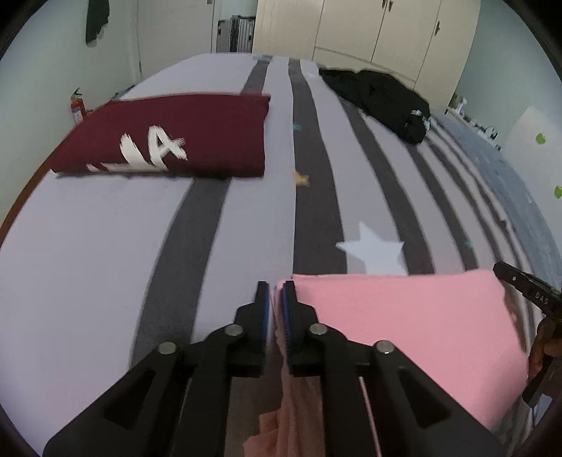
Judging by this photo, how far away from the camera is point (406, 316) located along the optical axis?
0.128 metres

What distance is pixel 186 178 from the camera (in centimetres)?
19.3

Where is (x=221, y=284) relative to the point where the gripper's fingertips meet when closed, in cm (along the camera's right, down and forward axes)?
(-3.6, 0.1, 0.7)

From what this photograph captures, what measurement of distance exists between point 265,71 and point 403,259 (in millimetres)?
565

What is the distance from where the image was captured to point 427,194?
239mm

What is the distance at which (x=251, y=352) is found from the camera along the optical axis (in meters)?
0.070

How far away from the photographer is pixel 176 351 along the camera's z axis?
0.063 m

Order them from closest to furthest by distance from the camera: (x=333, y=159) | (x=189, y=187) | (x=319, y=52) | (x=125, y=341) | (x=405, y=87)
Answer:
(x=125, y=341)
(x=189, y=187)
(x=333, y=159)
(x=405, y=87)
(x=319, y=52)

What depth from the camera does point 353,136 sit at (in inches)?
11.50

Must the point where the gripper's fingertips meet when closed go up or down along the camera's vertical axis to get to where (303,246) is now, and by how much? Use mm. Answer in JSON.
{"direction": "up", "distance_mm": 23}

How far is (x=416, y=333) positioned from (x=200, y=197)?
0.207 m

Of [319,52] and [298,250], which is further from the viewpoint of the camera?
[319,52]

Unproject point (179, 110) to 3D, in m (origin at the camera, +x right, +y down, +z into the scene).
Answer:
(-0.124, -0.155, 0.226)

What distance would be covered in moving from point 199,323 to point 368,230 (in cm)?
15.4

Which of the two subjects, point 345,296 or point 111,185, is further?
point 111,185

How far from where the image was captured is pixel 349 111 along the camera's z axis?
360mm

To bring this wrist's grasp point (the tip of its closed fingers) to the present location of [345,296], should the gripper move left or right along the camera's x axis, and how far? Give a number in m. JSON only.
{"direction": "right", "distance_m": 0.047}

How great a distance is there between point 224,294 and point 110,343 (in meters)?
0.092

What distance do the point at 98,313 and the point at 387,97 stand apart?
653 millimetres

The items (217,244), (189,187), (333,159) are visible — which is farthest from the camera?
(333,159)

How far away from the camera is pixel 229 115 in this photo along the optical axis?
0.225 meters

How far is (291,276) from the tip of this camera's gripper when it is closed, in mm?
20

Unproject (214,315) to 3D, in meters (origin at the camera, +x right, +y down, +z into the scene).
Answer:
(-0.039, 0.053, 0.125)

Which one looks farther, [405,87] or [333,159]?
[405,87]

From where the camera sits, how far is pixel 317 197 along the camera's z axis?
19.5cm

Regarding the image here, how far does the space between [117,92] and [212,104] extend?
2161mm

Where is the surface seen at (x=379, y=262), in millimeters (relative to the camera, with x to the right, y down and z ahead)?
(85, 25, 162)
